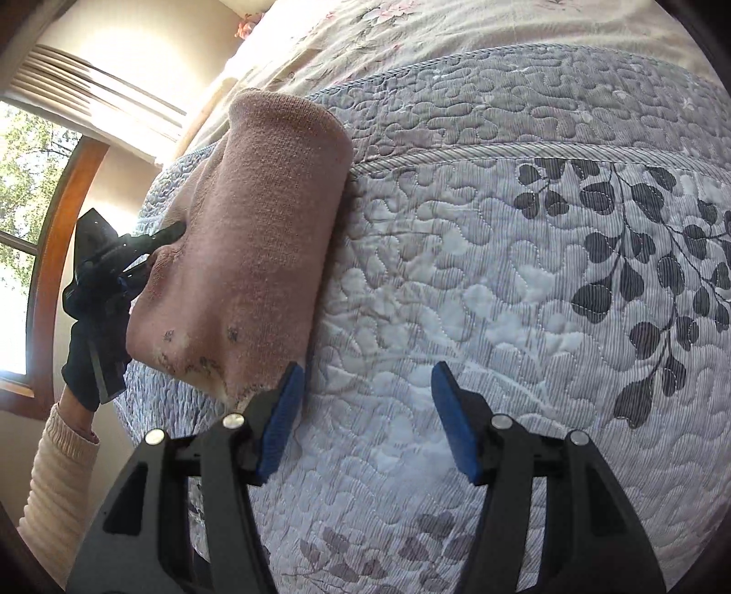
Between the point at <568, 175> and the point at <154, 334>, the nearer to the camera turns out to be the point at <568, 175>.
In this photo, of the point at <219, 196> and the point at <530, 128>, the more distant one is the point at <219, 196>.
The point at <554, 145> lies at roughly 0.14 m from the camera.
The point at <464, 170> sits 0.18 m from the camera.
The camera sees the point at <235, 248> at a depth of 0.18 m.
